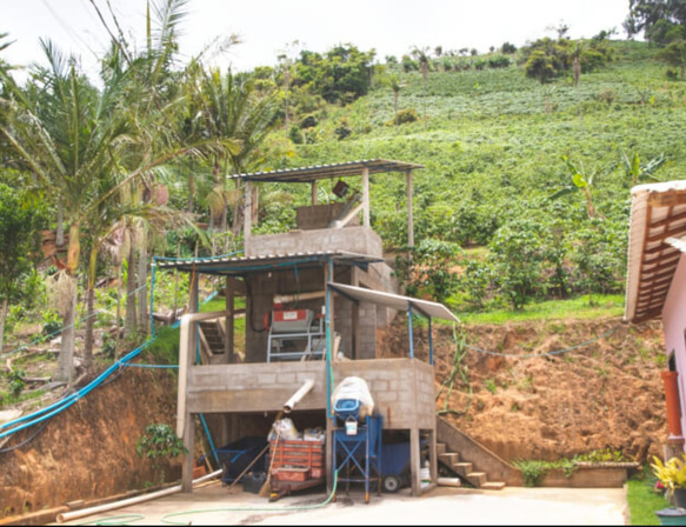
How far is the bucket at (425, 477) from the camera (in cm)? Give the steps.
Edge pixels: (425, 467), (425, 489)
Physical size ≈ 39.3 cm
Size in pixels = 489 − 467 = 22 px
Focal length ≈ 700 px
Depth = focal length × physical size ÷ size in pixels = 700 × 39.3 ÷ 22 = 1250.5 cm
